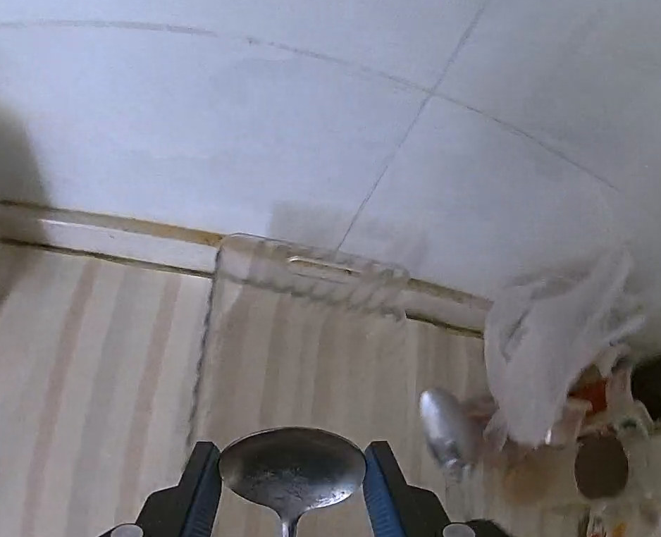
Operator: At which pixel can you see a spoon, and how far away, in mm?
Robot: [290, 482], 106 millimeters
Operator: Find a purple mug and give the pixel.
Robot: I can't spot any purple mug.
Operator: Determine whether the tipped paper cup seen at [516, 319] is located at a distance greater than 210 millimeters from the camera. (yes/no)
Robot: I don't see any tipped paper cup in this image.
